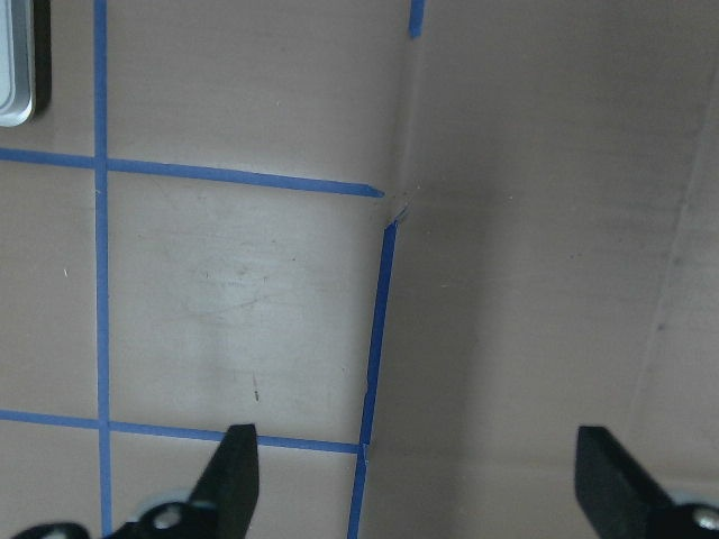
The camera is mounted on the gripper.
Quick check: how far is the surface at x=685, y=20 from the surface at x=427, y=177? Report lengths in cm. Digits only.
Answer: 22.4
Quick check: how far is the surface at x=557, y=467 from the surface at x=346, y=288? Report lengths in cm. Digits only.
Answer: 27.1
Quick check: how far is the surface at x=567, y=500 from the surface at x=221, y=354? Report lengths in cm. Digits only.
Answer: 36.1
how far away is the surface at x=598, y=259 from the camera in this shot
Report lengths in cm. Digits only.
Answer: 44.4
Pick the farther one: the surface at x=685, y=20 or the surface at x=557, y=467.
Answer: surface at x=557, y=467
